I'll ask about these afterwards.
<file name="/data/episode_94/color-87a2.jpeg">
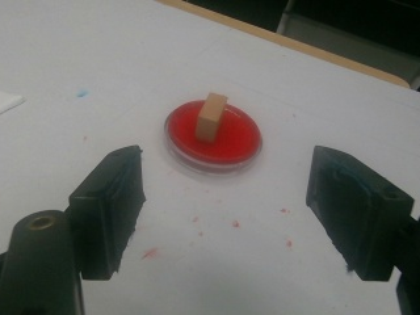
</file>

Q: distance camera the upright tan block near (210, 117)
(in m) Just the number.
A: 0.202
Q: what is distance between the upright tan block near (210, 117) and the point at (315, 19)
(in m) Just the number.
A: 1.507
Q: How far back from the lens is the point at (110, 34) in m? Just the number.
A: 0.348
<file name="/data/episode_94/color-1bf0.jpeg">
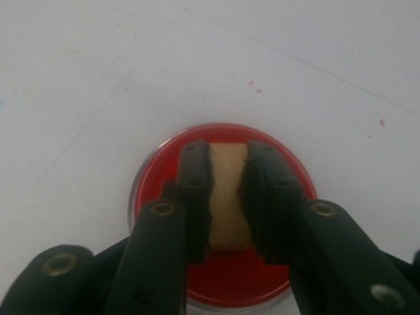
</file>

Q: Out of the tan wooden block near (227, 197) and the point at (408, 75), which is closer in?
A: tan wooden block near (227, 197)
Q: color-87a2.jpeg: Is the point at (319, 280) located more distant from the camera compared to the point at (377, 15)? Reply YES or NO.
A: NO
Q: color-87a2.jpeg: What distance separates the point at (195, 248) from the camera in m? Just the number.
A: 0.172
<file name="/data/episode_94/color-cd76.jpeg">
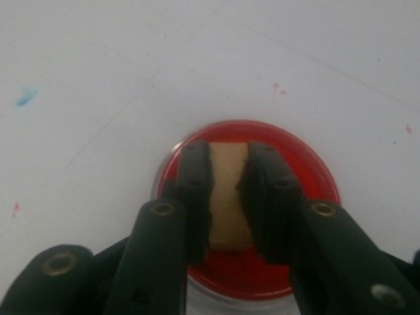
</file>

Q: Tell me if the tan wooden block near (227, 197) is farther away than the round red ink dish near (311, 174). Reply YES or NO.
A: NO
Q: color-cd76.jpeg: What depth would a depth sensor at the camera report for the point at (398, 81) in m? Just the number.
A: 0.171
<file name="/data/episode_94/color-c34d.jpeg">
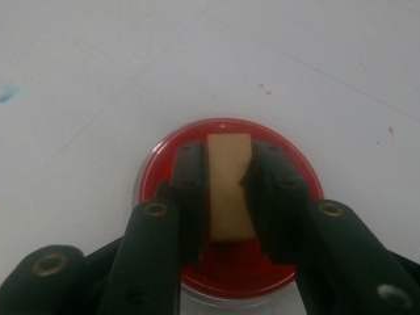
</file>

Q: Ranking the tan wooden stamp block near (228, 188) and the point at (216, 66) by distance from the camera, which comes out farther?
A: point at (216, 66)
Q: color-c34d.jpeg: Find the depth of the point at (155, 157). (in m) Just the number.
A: 0.119
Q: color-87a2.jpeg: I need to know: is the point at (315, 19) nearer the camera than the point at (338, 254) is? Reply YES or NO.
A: NO
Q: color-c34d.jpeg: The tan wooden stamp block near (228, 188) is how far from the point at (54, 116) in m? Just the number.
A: 0.103
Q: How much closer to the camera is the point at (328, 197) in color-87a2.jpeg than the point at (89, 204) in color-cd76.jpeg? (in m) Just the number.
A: 0.038
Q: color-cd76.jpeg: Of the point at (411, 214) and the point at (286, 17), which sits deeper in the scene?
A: point at (286, 17)
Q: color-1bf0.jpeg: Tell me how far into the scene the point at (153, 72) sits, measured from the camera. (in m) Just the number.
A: 0.158
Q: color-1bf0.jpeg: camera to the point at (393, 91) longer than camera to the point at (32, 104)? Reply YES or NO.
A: YES
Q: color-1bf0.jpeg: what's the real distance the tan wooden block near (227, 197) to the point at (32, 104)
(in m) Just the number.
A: 0.117
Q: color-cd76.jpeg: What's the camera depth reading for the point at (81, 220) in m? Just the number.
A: 0.124
